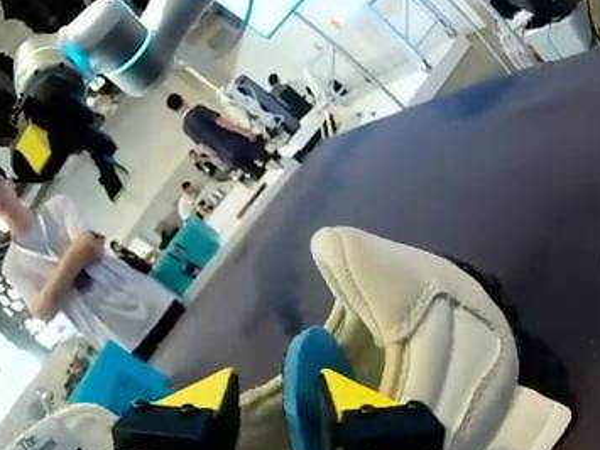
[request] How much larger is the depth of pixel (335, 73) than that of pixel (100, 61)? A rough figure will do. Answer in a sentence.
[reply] The depth gap between pixel (100, 61) and the farther pixel (335, 73) is 377 cm.
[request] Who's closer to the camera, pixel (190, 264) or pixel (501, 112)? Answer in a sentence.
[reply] Looking at pixel (190, 264) and pixel (501, 112), the camera sits closer to pixel (501, 112).
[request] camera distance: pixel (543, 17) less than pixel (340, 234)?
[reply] no
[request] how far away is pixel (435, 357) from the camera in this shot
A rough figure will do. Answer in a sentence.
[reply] The depth at pixel (435, 357) is 9 cm.
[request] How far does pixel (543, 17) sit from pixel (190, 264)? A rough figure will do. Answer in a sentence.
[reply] Pixel (543, 17) lies at a distance from pixel (190, 264) of about 228 cm.
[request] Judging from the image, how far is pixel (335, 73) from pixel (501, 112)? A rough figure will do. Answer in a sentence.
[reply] From pixel (335, 73) to pixel (501, 112) it is 429 cm.
